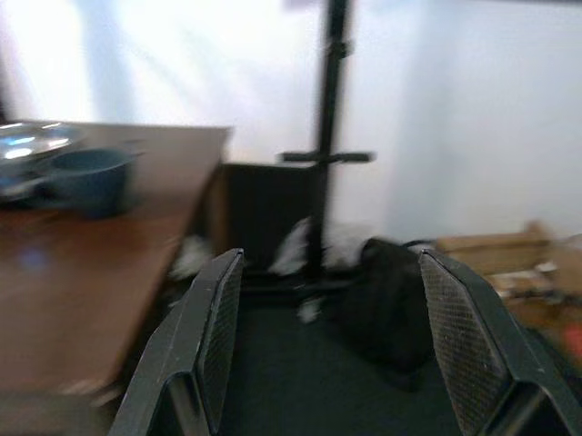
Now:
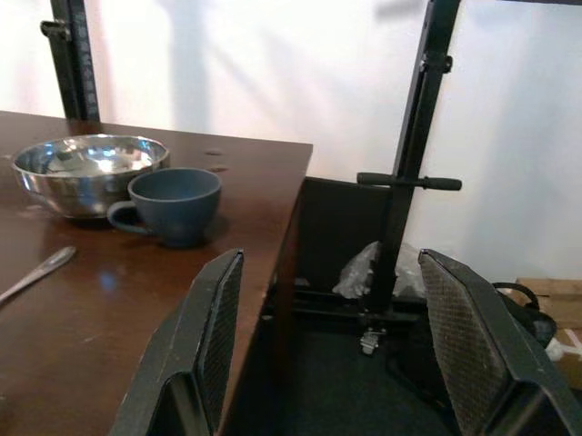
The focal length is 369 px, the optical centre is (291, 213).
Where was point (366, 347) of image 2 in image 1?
[304, 316]
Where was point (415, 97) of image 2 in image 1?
[323, 80]
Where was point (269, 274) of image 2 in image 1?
[180, 232]
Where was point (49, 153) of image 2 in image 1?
out of view
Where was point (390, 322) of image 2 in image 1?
[324, 290]
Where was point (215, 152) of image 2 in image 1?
[135, 139]
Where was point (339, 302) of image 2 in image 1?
[276, 278]
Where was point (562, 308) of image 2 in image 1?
[471, 258]
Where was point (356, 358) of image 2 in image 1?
[295, 327]
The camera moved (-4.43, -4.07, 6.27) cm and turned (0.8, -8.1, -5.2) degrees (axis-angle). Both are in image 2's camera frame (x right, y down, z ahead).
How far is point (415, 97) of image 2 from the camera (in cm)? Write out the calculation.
In image 1: (323, 80)
Lens distortion: small
With the camera's turn undone = (323, 80) rotated by (-0.8, 8.1, 5.2) degrees = (388, 88)
Parallax in x = 388 - 415 = -27 px
Pixels from centre = 388 - 291 = 97 px
Depth = (focal length * move right - pixels from centre * move ahead) / parallax = (369 * (-4.43) - 97 * 6.27) / (-27) = (-1634.67 - 608.19) / (-27) = -2242.86 / (-27) = 83.1 cm
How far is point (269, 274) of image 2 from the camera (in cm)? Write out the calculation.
In image 1: (180, 232)
Lens distortion: small
With the camera's turn undone = (180, 232) rotated by (-0.8, 8.1, 5.2) degrees = (233, 229)
Parallax in y = 229 - 274 = -45 px
Pixels from centre = 229 - 213 = 16 px
Depth = (focal length * move down - pixels from centre * move ahead) / parallax = (369 * (-4.07) - 16 * 6.27) / (-45) = (-1501.83 - 100.32) / (-45) = -1602.15 / (-45) = 35.6 cm
